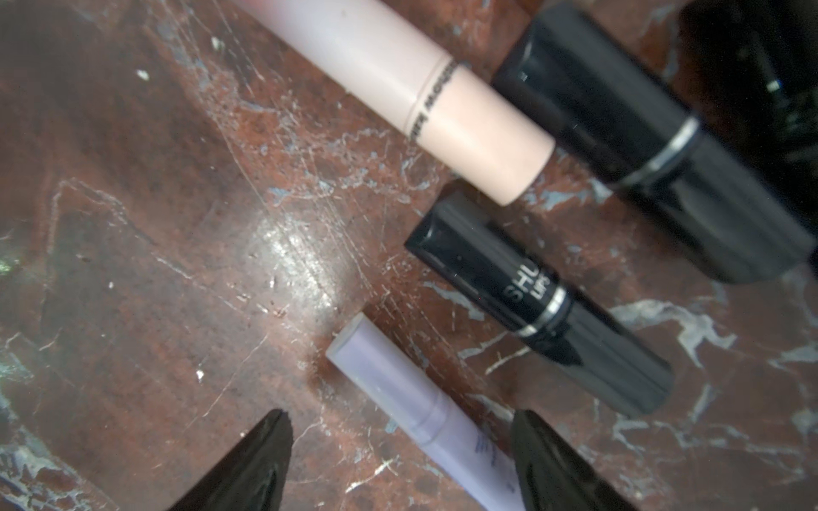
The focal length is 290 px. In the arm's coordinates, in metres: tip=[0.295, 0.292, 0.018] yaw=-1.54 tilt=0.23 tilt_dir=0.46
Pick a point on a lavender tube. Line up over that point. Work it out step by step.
Lavender tube: at (384, 375)
Where the gripper would land: (401, 421)
Error right in the image ≈ -0.005 m
Error up in the image ≈ 0.017 m
Image right, in the arm's axes = (cos(yaw), sin(yaw)) = (cos(-1.54), sin(-1.54)) = (0.031, -1.000)
Image up, in the arm's axes = (-sin(yaw), cos(yaw)) = (1.000, 0.031)
Move = error right * image right + error up * image up = -0.005 * (0.031, -1.000) + 0.017 * (1.000, 0.031) = (0.017, 0.006) m
Target = tip + move = (0.295, 0.292) + (0.017, 0.006) = (0.312, 0.298) m
Distance to move = sqrt(0.017^2 + 0.006^2) = 0.018 m
Already lined up (within 0.02 m)? 0.018 < 0.02, so yes
